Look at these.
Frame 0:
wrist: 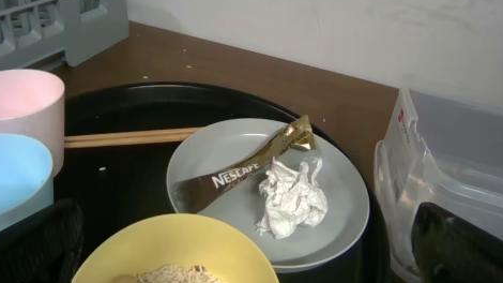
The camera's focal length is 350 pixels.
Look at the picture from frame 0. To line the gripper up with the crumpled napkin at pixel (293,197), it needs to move 4.1 cm right.
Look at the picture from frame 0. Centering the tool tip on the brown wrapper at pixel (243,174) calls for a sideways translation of 0.3 cm left.
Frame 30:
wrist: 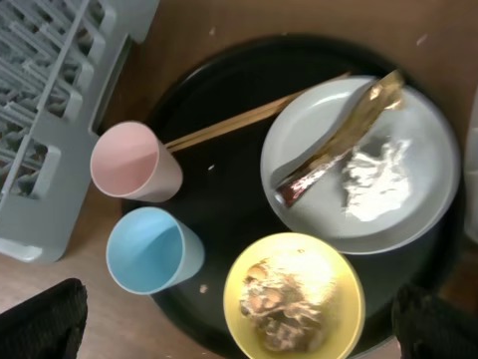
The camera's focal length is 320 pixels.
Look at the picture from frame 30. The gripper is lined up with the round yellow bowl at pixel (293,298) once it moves 5.2 cm right and 16.3 cm down.
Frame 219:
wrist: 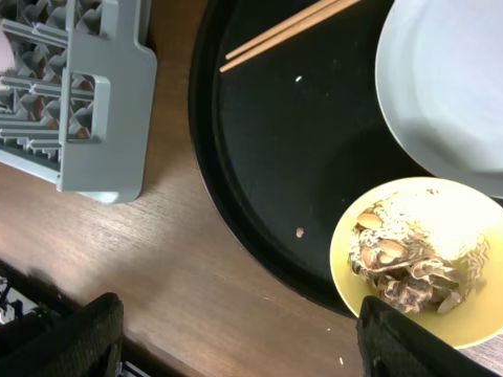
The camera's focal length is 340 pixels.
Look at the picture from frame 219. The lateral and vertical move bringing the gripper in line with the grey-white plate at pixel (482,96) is 17.2 cm right and 3.1 cm up.
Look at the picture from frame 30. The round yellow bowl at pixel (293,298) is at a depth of 31.1 cm.
